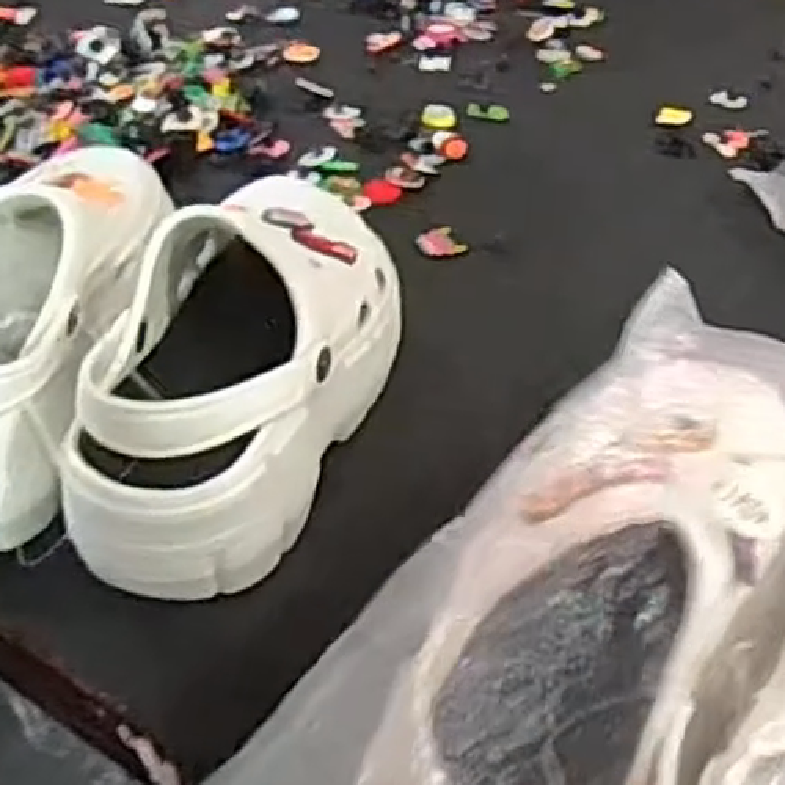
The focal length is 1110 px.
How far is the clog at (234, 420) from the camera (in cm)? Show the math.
Edge pixels: (330, 194), (119, 591)
True span ≈ 20.9 cm
Span in the image = sqrt((330 - 119)^2 + (591 - 194)^2) = 450 px
Distance = focal length * true span / span in the image = 1110 * 20.9 / 450 = 51.6 cm
